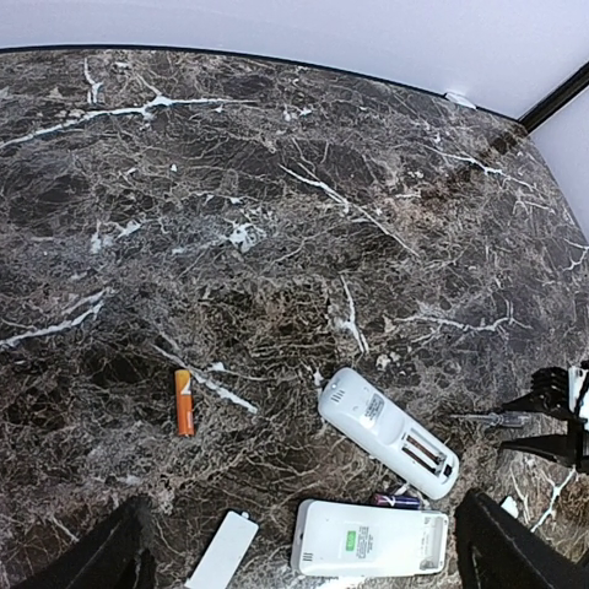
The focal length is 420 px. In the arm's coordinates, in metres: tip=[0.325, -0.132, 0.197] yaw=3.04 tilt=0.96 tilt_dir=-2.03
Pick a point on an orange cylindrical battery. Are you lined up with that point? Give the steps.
Orange cylindrical battery: pixel (185, 423)
Going straight down, the gripper lands at: (175, 497)
Error right in the image ≈ 0.003 m
Error up in the image ≈ 0.048 m
Image right, in the arm's axes = (cos(yaw), sin(yaw)) = (cos(3.04), sin(3.04)) = (-0.995, 0.101)
Image up, in the arm's axes = (-sin(yaw), cos(yaw)) = (-0.101, -0.995)
Move = error right × image right + error up × image up = 0.003 × (-0.995, 0.101) + 0.048 × (-0.101, -0.995) = (-0.008, -0.047) m
Goal = tip + move = (0.325, -0.132) + (-0.008, -0.047) = (0.317, -0.179) m
Length of the move = √((-0.008)² + (-0.047)²) = 0.048 m
Lined up (within 0.02 m)? 0.048 ≥ 0.02, so no
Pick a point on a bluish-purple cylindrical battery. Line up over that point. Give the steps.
Bluish-purple cylindrical battery: pixel (400, 502)
Going straight down, the gripper lands at: (175, 497)
Error right in the image ≈ 0.172 m
Error up in the image ≈ -0.007 m
Image right, in the arm's axes = (cos(yaw), sin(yaw)) = (cos(3.04), sin(3.04)) = (-0.995, 0.101)
Image up, in the arm's axes = (-sin(yaw), cos(yaw)) = (-0.101, -0.995)
Move = error right × image right + error up × image up = 0.172 × (-0.995, 0.101) + (-0.007) × (-0.101, -0.995) = (-0.170, 0.024) m
Goal = tip + move = (0.325, -0.132) + (-0.170, 0.024) = (0.155, -0.108) m
Length of the move = √((-0.170)² + 0.024²) = 0.172 m
Lined up before moving (within 0.02 m)? 0.172 ≥ 0.02, so no
